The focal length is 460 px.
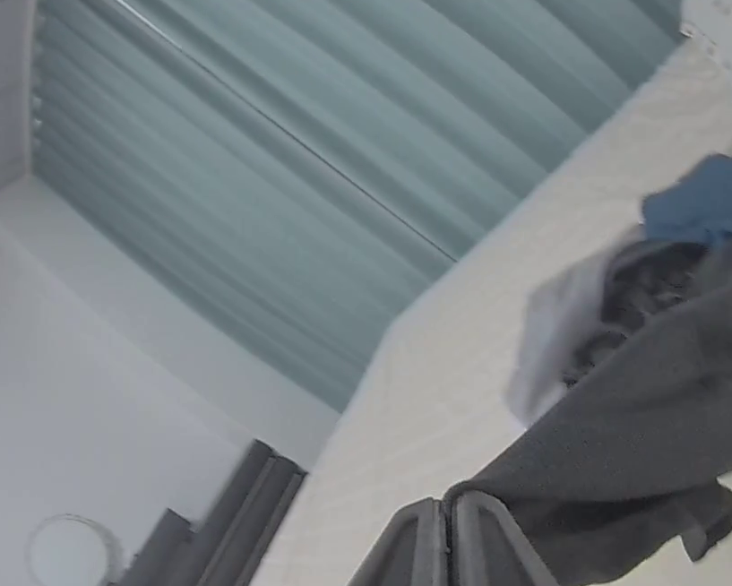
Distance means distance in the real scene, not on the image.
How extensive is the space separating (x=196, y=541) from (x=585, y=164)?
258.9cm

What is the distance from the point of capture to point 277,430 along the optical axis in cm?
295.4

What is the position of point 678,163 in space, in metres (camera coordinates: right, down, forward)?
(0.486, -0.200, 0.605)

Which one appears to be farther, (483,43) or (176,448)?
(176,448)

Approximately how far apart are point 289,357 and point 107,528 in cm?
154.1

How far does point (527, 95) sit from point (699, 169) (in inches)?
46.35

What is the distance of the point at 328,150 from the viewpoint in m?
1.871

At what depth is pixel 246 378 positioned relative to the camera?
3.033 m

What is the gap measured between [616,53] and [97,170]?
280.2 centimetres

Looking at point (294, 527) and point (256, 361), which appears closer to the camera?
point (294, 527)

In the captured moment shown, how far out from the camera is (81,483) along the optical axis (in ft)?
8.307

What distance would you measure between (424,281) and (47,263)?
2.429 metres

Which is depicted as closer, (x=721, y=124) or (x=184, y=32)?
(x=721, y=124)

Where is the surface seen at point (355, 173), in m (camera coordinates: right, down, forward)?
(-0.050, -0.491, 1.886)

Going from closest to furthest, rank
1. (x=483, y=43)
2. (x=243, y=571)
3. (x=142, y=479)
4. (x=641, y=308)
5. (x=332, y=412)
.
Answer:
(x=641, y=308) → (x=483, y=43) → (x=243, y=571) → (x=142, y=479) → (x=332, y=412)

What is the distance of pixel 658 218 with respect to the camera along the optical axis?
43.5 centimetres

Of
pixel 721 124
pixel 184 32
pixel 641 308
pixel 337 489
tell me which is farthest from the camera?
pixel 184 32

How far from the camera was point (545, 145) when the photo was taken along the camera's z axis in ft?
4.869

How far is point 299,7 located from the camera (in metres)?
1.521

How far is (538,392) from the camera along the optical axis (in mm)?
482

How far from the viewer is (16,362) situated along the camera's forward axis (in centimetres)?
266.7

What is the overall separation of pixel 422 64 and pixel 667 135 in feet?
3.305

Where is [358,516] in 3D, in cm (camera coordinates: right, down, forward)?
(-2.3, 45.8, 91.2)
